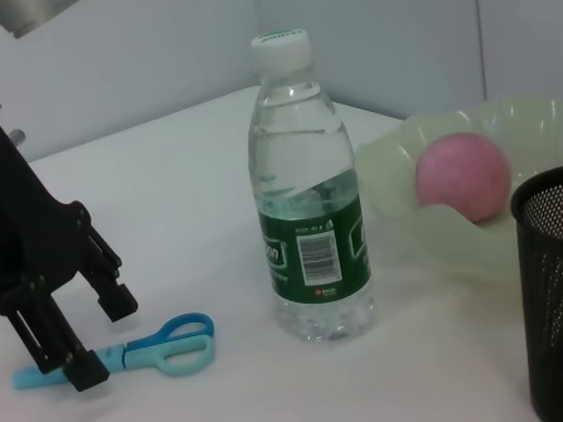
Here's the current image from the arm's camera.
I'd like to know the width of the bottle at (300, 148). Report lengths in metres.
Roughly 0.058 metres.
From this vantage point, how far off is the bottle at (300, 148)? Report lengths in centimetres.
Its depth is about 40.9 centimetres.
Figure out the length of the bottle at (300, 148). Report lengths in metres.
0.179 metres end to end.
